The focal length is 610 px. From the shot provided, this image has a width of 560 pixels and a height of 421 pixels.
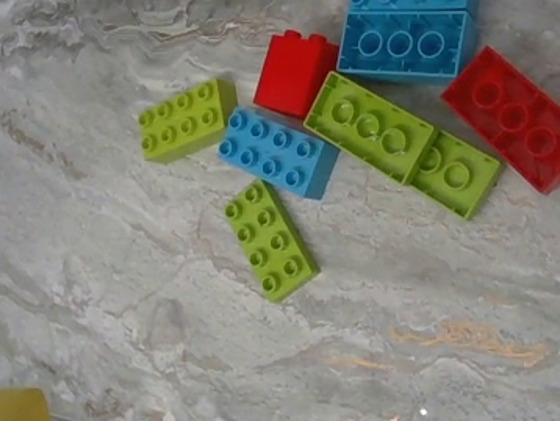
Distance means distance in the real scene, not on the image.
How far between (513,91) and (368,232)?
10.2cm

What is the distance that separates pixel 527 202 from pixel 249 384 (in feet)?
0.597

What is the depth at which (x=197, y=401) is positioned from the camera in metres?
0.370

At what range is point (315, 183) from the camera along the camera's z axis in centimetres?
32.1

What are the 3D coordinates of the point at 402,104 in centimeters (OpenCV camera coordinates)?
(6.3, -5.5, 31.0)

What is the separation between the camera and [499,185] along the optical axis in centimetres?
28.2

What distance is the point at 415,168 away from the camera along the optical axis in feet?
0.931

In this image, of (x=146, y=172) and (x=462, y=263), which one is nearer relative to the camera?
(x=462, y=263)

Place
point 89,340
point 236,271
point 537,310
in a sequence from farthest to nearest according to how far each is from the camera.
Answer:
point 89,340
point 236,271
point 537,310

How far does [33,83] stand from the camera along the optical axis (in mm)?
480

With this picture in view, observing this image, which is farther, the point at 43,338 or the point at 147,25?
the point at 43,338

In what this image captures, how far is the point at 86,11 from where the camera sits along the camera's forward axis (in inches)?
17.84

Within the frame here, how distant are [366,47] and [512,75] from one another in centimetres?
7.6

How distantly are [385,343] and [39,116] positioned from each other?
1.046 feet

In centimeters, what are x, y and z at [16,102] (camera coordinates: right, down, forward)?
(-20.8, -8.6, 48.9)

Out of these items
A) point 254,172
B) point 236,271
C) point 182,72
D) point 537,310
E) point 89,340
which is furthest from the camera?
point 89,340

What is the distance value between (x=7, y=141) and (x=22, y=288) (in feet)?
0.388

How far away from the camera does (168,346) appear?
38.5cm

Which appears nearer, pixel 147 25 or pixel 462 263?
pixel 462 263

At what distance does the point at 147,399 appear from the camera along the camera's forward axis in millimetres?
391

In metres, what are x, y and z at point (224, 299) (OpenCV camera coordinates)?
(-0.032, 0.052, 0.365)

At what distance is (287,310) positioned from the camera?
34.1cm

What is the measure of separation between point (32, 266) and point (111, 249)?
0.276ft
